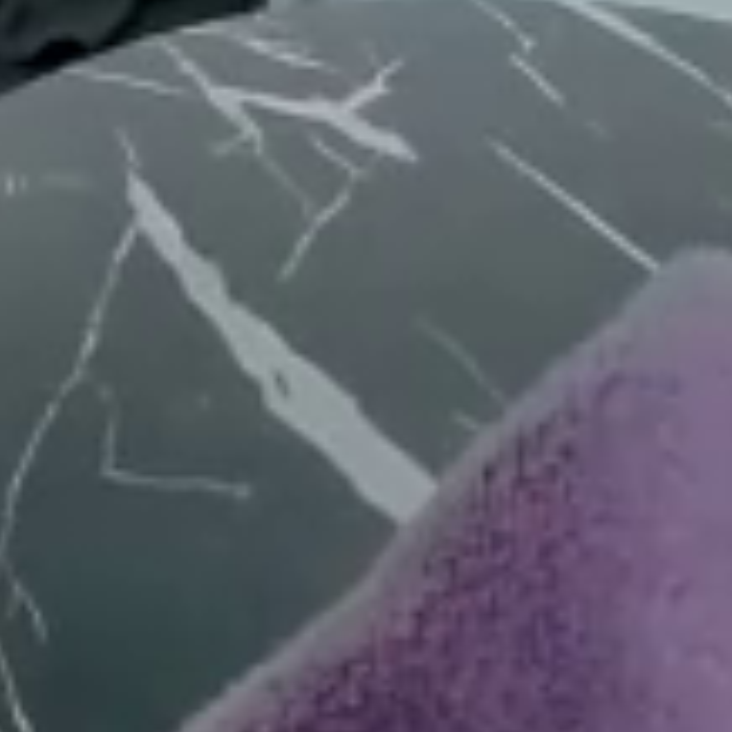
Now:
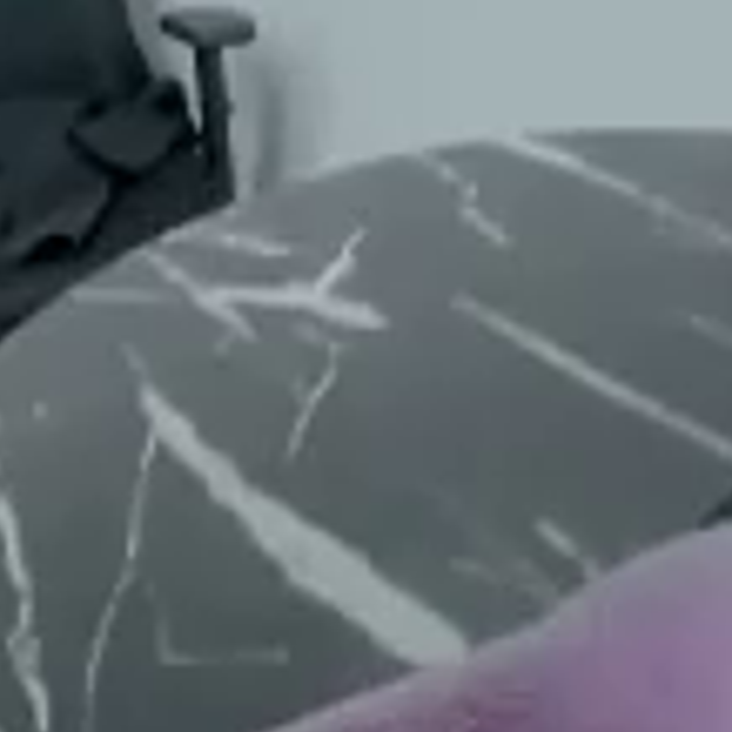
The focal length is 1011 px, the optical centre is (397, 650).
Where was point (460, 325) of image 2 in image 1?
[494, 170]
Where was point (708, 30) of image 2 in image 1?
out of view
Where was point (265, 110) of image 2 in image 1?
out of view
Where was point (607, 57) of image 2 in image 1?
out of view
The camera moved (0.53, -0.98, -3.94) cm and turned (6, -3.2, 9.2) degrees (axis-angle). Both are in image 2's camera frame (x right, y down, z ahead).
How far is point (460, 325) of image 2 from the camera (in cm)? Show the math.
Match in image 1: (494, 170)
Lens distortion: too large to triangulate
Depth by eye ≈ 41.2 cm
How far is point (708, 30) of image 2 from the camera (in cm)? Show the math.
Match in image 1: out of view, so can't triangulate
Depth by eye ≈ 72.4 cm
